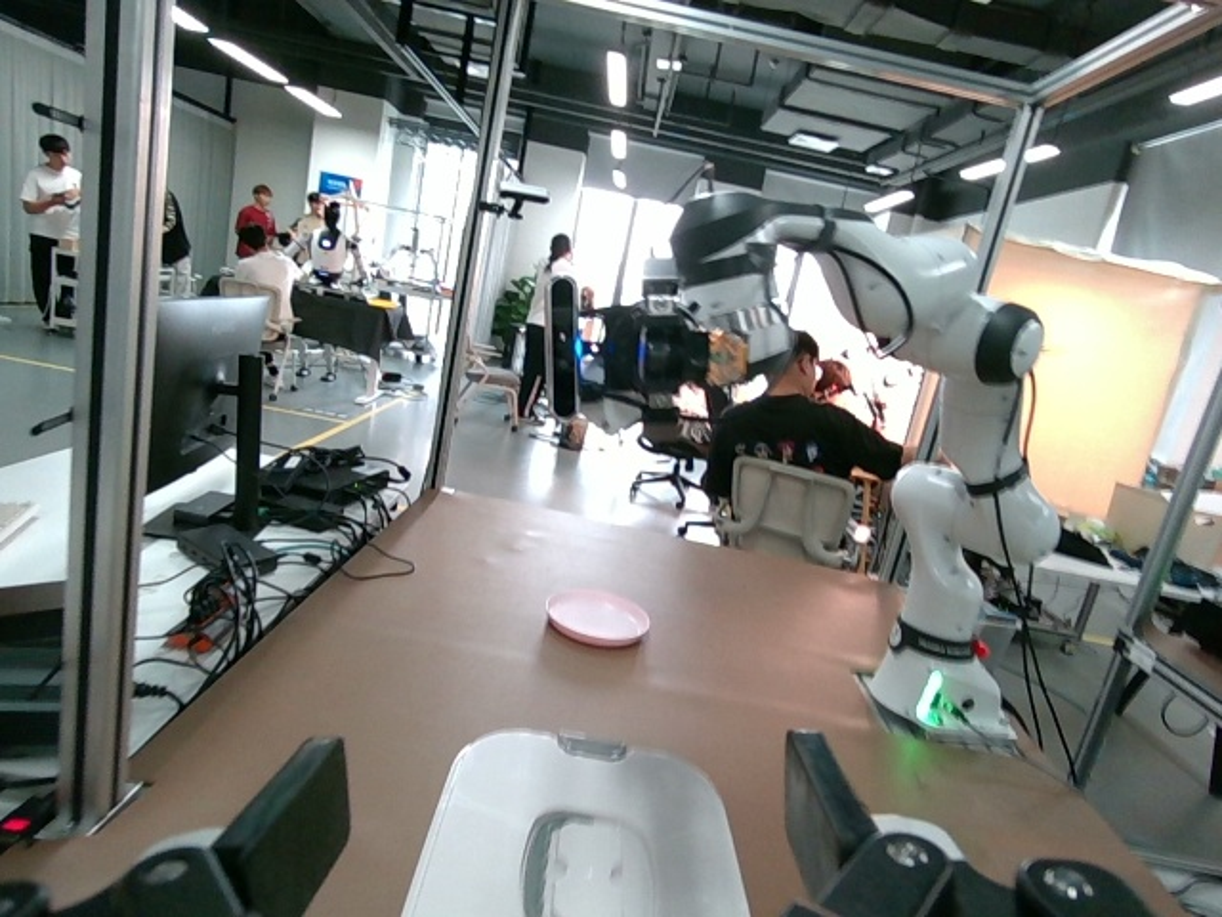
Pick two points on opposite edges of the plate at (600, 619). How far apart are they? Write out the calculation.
Physical size ~ 17.1 cm
Edges: (549, 610), (647, 626)
Apparent size = sqrt((647 - 549)**2 + (626 - 610)**2) = 99 px
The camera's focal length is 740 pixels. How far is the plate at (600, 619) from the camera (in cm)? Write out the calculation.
Distance = focal length * physical size / apparent size = 740 * 17.1 / 99 = 127.8 cm
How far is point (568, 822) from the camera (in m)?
0.58
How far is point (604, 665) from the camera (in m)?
1.15
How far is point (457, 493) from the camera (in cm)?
185.3
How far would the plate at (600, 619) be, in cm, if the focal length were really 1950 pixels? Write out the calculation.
Distance = focal length * physical size / apparent size = 1950 * 17.1 / 99 = 336.8 cm
